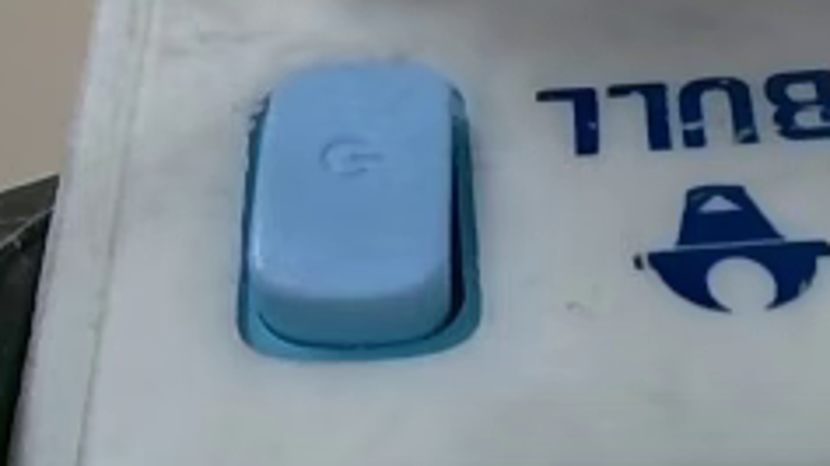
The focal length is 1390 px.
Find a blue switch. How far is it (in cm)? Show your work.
Position in the image: (348, 236)
Edge pixels: (250, 206), (457, 206)
Size in the image = 457 - 250 = 207 px
Actual size ≈ 1.1 cm
Depth = focal length × actual size / size in the image = 1390 × 1.1 / 207 = 7.4 cm
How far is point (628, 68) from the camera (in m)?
0.082
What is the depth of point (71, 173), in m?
0.078
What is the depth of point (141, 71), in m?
0.084
